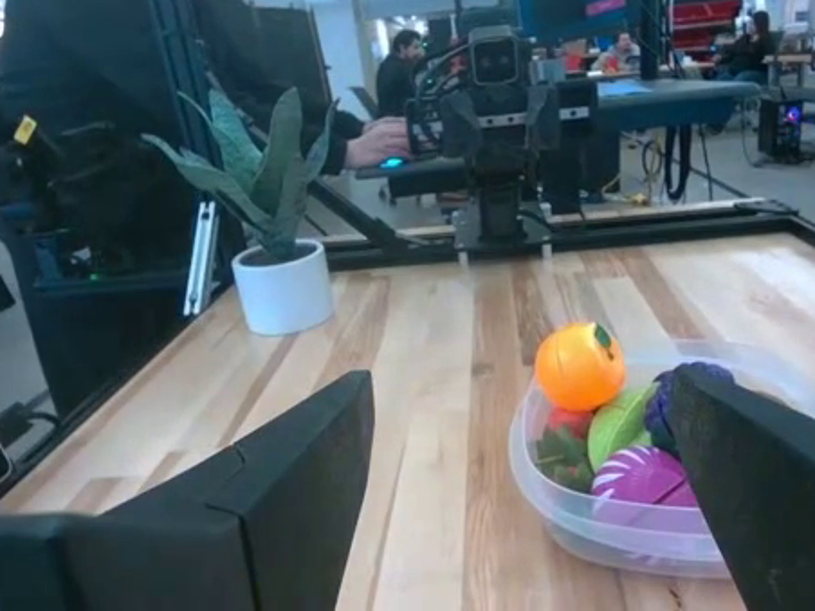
### Sideways move to line up with the orange toy fruit at (x=579, y=366), please. (in cm) No need to be exact. Answer in JSON. Use signs: + is left.
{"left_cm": -5}

### Compute the distance along the gripper's forward axis from the finger tips to the orange toy fruit at (x=579, y=366). (in cm) No need to be exact. Answer in JSON.
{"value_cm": 21}

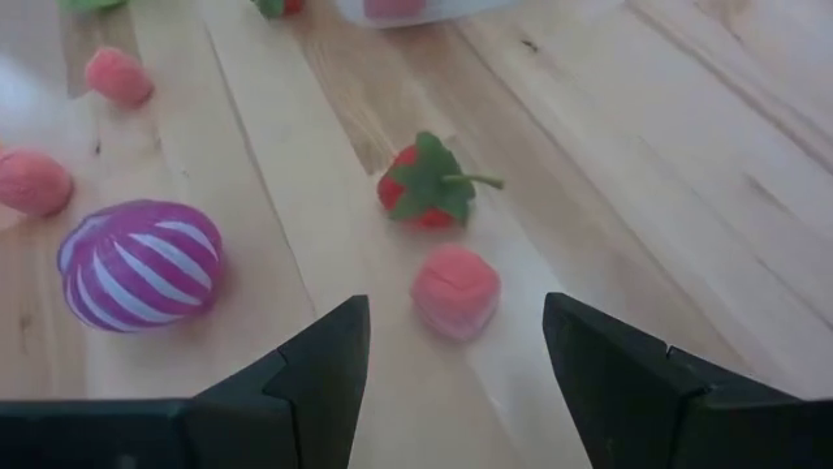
### Sideways move to line up with the small red strawberry at (x=423, y=189), please. (in cm) No need to be exact. Answer in JSON. Count left as positive.
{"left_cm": 1}

### Compute the distance along the gripper's forward axis from the finger tips to the small red strawberry at (x=423, y=189). (in cm) No need to be exact. Answer in JSON.
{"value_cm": 5}

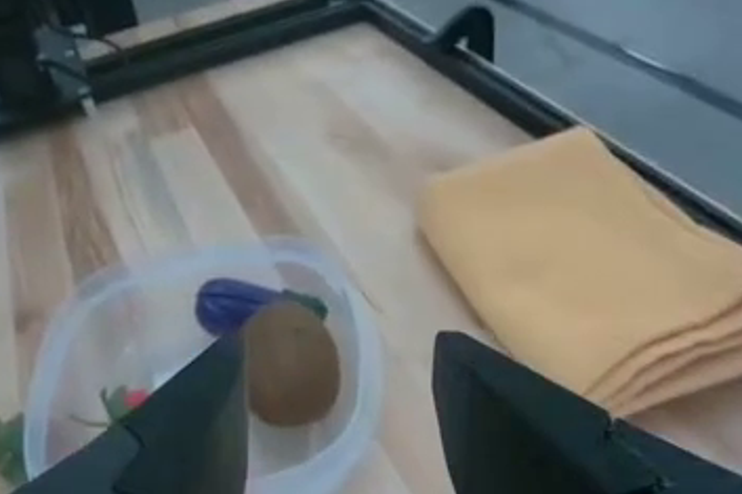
### Sideways move to line up with the orange cloth at (x=627, y=301), please. (in cm) No need to be exact. Answer in JSON. Positive means left.
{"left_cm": -17}

### Compute the distance along the gripper's forward axis from the finger tips to the orange cloth at (x=627, y=301). (in cm) No need to be exact. Answer in JSON.
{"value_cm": 22}

